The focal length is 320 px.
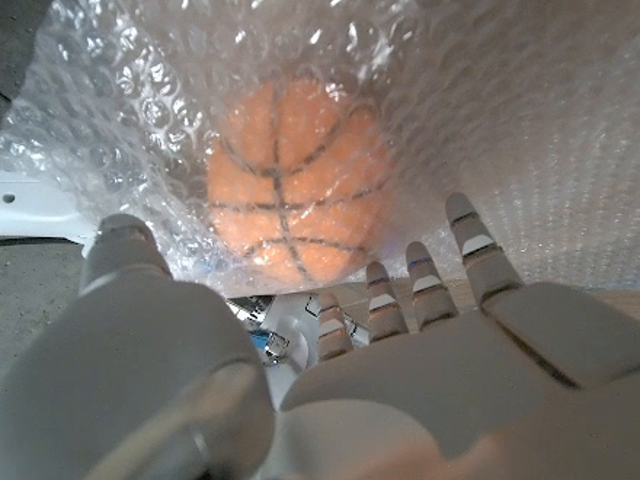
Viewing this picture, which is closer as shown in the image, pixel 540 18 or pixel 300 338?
pixel 540 18

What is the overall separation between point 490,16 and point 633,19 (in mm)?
56

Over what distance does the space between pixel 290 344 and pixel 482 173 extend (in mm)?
243

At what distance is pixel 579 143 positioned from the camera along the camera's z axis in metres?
0.183

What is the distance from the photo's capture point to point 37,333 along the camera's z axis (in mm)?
613

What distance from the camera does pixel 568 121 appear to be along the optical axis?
17.5 cm

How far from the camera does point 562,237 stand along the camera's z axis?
0.856 ft

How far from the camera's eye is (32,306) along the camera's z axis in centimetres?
62.1

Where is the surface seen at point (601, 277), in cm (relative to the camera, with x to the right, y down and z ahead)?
(27.4, 3.3, 29.1)

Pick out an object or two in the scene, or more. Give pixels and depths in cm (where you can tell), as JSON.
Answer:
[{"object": "wrap", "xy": [586, 146], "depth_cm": 18.3}, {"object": "ball", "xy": [298, 170]}]

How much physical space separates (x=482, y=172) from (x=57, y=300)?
741 mm

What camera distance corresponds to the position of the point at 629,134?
0.168 metres

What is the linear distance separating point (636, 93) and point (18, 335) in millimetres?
845

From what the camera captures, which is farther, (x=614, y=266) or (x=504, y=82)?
(x=614, y=266)

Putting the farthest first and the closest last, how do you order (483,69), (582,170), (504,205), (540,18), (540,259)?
(540,259), (504,205), (582,170), (483,69), (540,18)

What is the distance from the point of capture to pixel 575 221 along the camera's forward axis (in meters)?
0.239

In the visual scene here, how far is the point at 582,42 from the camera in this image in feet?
0.466

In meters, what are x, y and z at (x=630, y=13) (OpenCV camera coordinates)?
(0.129, -0.086, 0.128)
